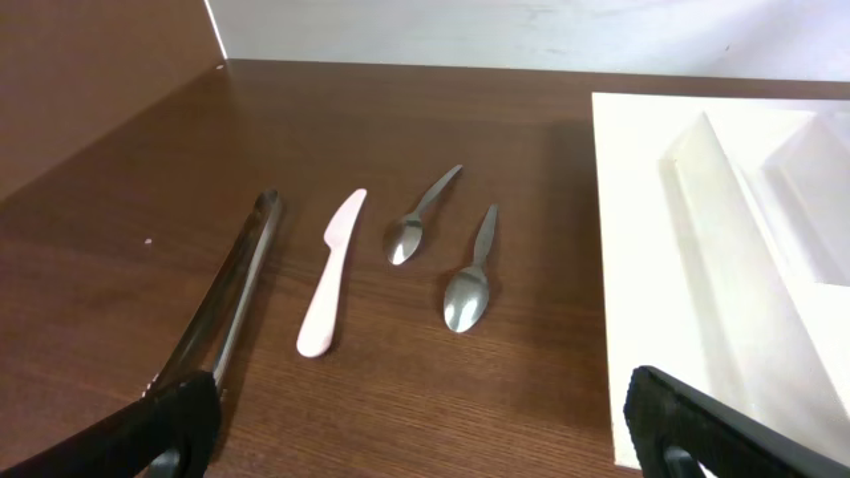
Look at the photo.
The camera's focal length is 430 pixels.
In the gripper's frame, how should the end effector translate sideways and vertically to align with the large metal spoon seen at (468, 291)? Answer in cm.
Right 2.7 centimetres, then down 7.8 centimetres.
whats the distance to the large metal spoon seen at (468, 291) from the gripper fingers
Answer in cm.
18.2 centimetres.
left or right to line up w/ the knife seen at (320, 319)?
Left.
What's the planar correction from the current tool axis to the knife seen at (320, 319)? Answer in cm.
Left 6.8 centimetres, then down 9.7 centimetres.
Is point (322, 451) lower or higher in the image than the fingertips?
Lower.
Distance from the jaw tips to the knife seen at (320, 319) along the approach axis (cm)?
15.8 centimetres.
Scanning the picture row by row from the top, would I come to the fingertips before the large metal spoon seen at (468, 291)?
No.
